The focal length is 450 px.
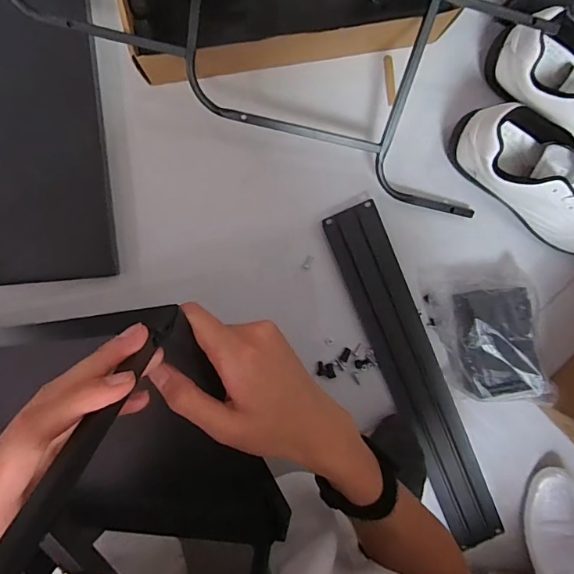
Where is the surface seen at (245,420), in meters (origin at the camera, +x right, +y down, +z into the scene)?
(-0.026, 0.084, 0.284)

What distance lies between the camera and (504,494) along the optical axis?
82.0 centimetres

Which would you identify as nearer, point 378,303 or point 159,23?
point 159,23

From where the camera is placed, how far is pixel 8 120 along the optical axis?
558 millimetres

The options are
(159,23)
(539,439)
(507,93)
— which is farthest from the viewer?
(539,439)

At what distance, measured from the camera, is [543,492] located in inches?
23.99

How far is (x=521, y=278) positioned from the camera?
0.560 metres

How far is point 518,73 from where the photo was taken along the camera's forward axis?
1.695 feet

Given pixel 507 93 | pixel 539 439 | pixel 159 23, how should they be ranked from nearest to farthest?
1. pixel 159 23
2. pixel 507 93
3. pixel 539 439

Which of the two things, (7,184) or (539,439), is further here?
(539,439)

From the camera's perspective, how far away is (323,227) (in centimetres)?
56.5

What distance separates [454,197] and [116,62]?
1.471ft

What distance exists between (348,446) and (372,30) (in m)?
0.481

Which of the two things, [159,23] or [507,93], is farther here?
[507,93]

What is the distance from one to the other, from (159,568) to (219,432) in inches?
11.15

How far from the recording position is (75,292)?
1.910 feet

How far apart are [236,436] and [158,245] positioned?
346mm

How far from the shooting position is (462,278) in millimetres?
575

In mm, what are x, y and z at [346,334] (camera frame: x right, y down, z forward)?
(77, 61, 589)

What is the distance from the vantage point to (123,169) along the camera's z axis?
1.854 feet

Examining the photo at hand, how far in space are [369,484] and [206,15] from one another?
0.499m

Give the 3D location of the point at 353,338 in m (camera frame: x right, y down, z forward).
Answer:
(0.087, 0.067, 0.590)

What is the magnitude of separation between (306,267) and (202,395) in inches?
12.32
